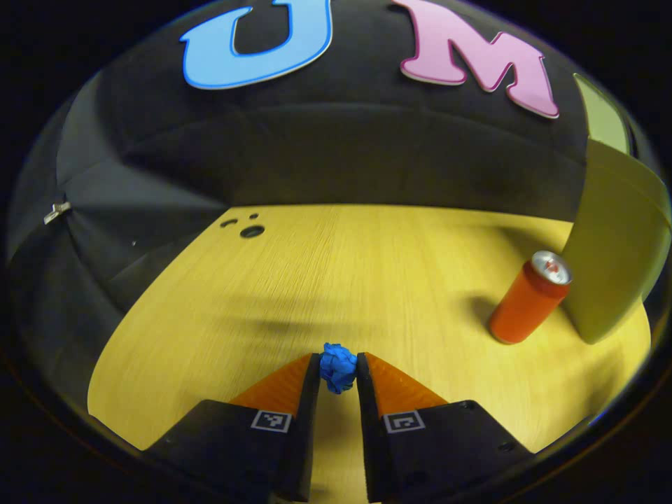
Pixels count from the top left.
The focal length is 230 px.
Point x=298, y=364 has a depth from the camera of 12.0 centimeters.
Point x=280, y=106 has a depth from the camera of 30.3 centimeters.
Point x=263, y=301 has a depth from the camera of 27.9 centimeters.
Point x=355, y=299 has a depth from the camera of 28.1 centimeters.
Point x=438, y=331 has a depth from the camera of 23.0 centimeters.
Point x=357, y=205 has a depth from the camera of 53.6 centimeters.
